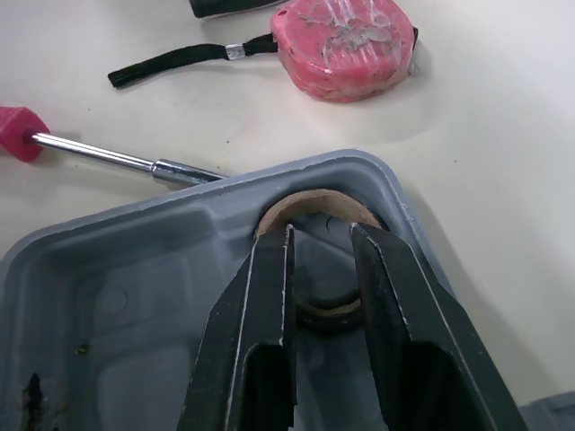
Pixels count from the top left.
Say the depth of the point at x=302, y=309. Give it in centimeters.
9.5 cm

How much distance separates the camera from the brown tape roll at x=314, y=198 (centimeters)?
10.7 cm

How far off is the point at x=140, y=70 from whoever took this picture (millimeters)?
153 mm

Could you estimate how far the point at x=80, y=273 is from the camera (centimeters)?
10.7 cm

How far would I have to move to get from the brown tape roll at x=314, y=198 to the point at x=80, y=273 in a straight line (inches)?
3.0 in

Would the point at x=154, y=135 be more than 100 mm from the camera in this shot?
yes

